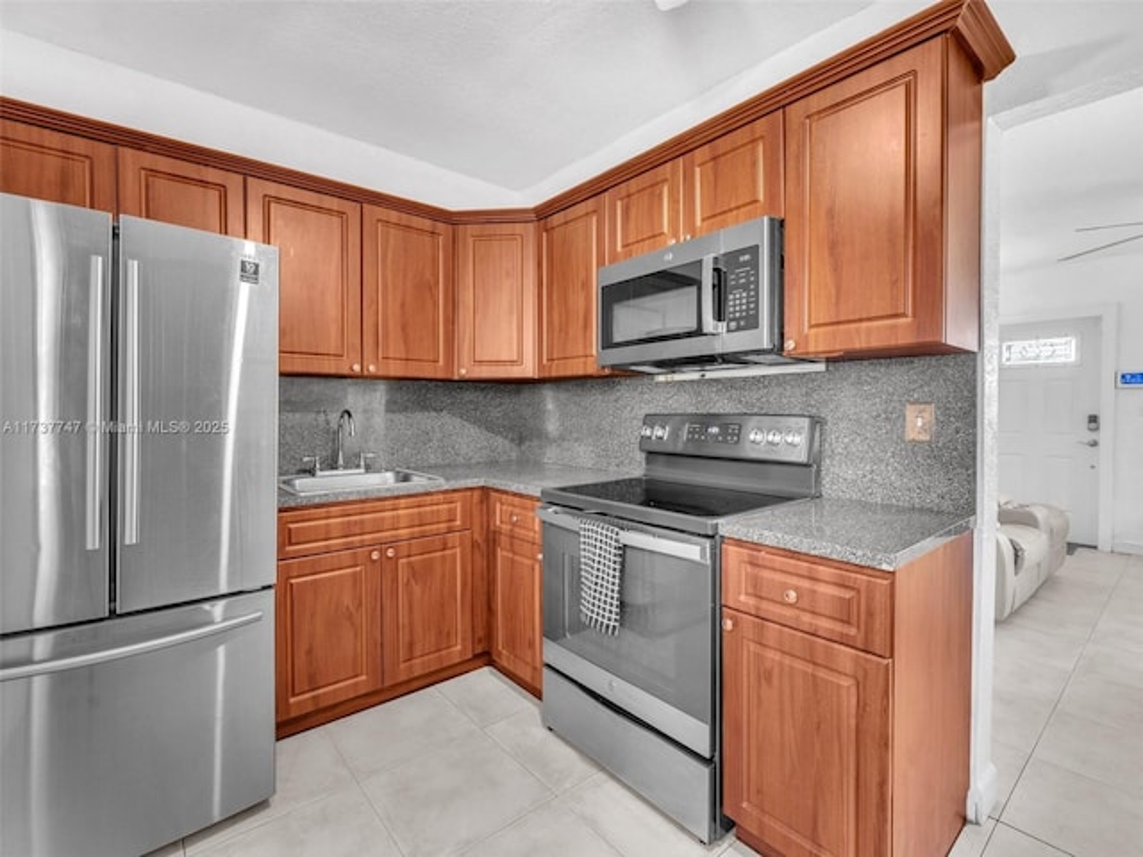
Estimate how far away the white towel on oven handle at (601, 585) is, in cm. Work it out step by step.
Edge pixels: (601, 522), (601, 633)
Physical size ≈ 36.0 cm
Size in pixels = 633 − 522 = 111 px
Focal length ≈ 570 px
Distance from the camera = focal length × physical size ÷ size in pixels = 570 × 36.0 ÷ 111 = 184.9 cm
